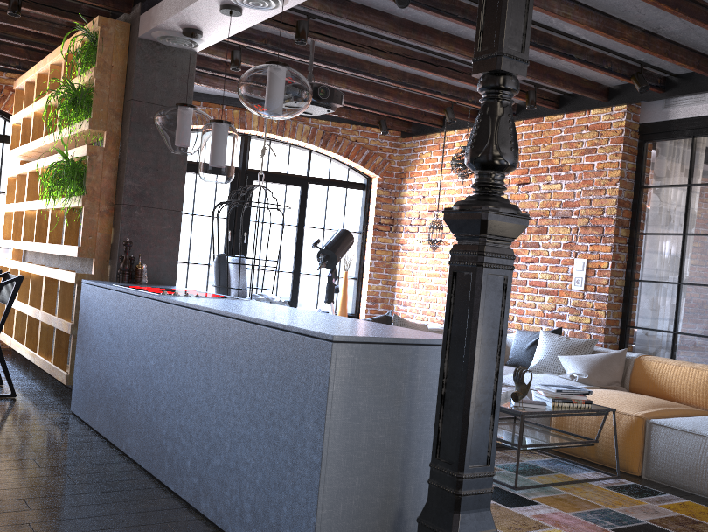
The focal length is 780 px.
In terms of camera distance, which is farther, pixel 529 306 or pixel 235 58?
pixel 529 306

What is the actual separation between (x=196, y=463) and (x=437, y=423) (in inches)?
49.6

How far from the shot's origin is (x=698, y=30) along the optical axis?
15.8 feet

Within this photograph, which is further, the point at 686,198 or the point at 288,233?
the point at 288,233

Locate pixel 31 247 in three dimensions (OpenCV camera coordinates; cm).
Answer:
(-256, -15, 617)

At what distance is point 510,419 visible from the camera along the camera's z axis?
5.36 metres

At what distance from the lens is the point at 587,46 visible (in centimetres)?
533

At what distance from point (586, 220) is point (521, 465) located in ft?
8.64

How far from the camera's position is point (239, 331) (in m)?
2.96

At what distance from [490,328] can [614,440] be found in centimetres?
241

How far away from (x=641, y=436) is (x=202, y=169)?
9.69 ft

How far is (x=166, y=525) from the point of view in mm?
2987

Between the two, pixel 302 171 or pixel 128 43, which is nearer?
pixel 128 43

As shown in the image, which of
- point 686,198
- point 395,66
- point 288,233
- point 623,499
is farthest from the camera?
point 288,233

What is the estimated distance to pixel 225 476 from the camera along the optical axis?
9.74 ft

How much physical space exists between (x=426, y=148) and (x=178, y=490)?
559 centimetres

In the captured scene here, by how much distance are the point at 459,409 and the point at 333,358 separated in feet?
1.38

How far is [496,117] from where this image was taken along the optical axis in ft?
7.71

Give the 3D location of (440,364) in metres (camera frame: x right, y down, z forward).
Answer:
(0.27, 0.31, 2.41)

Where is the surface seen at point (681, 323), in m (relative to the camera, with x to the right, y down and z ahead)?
(2.47, 0.43, 5.83)

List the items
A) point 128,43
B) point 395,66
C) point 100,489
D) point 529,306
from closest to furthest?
1. point 100,489
2. point 128,43
3. point 395,66
4. point 529,306

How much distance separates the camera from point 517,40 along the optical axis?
2.37 m

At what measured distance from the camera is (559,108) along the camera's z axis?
263 inches
